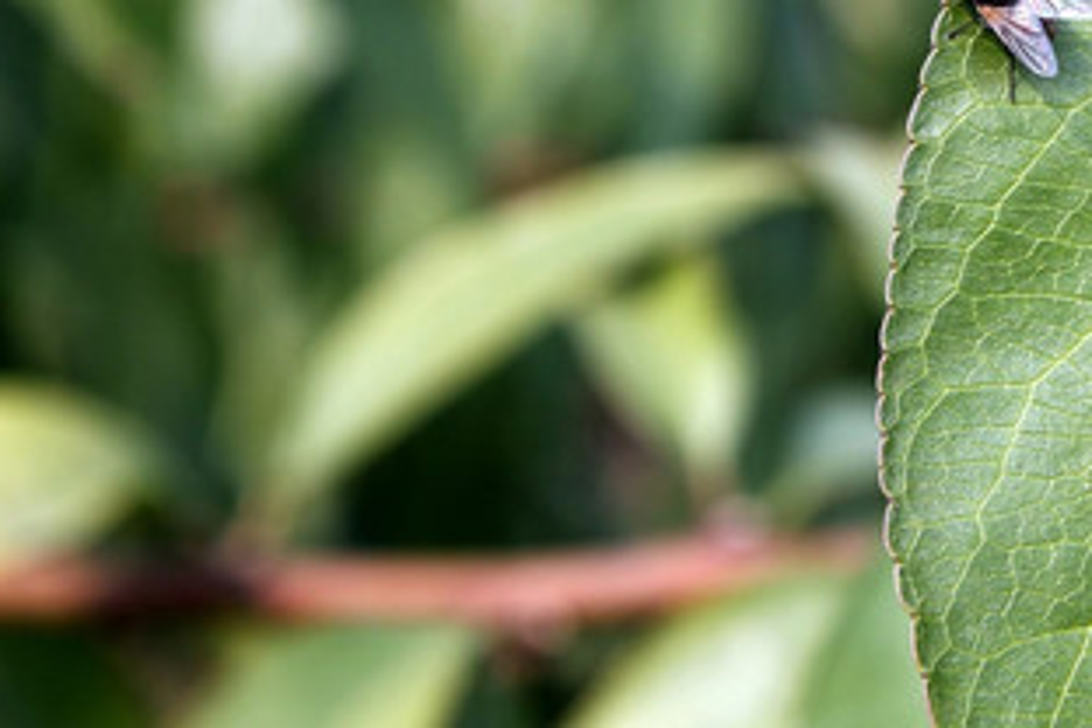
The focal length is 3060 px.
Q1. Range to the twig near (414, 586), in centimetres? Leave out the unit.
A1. 22.9

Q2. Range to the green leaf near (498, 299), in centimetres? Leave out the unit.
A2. 23.1

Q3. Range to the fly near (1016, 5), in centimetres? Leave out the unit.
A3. 13.1

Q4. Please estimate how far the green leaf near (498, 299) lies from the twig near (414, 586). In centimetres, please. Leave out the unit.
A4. 2.2

